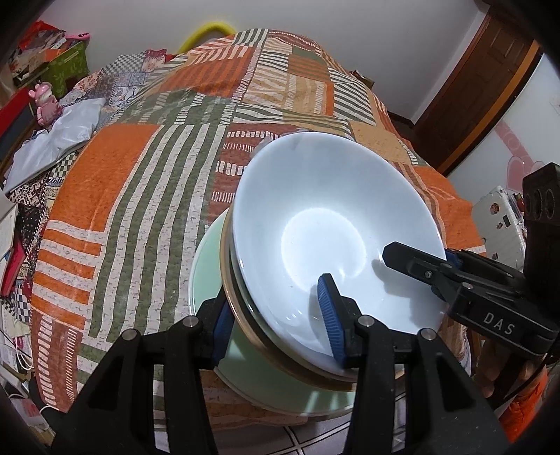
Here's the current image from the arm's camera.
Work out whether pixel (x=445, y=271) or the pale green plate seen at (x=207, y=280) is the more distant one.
the pale green plate seen at (x=207, y=280)
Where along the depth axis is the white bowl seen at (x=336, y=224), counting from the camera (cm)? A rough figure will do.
16 cm
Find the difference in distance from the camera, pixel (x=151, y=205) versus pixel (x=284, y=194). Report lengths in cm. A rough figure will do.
5 cm
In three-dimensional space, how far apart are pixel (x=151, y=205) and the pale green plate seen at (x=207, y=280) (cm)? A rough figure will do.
11 cm
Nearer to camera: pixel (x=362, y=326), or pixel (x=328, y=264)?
pixel (x=362, y=326)
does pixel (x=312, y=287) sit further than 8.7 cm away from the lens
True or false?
true
